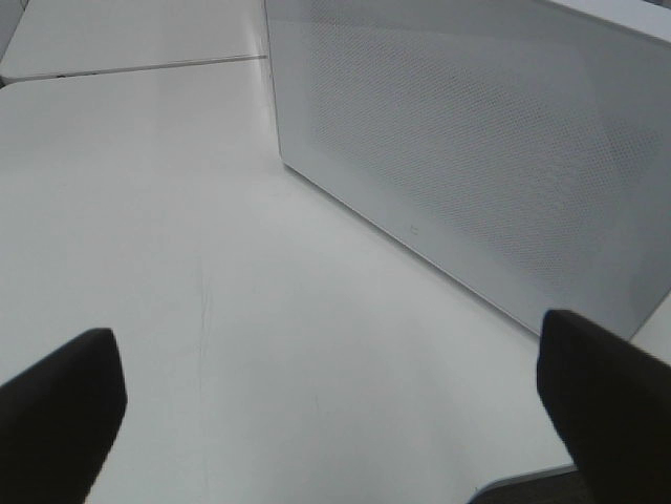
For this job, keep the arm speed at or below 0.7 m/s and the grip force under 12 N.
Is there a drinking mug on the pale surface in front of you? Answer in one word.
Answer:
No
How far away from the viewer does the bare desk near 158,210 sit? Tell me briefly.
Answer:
51.5 centimeters or so.
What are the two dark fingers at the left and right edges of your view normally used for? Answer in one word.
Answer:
Gripping
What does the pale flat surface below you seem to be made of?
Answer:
It seems to be made of smooth laminated board.
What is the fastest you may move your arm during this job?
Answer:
0.7 m/s
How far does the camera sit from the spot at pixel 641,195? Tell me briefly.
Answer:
Close to 27.9 centimeters.
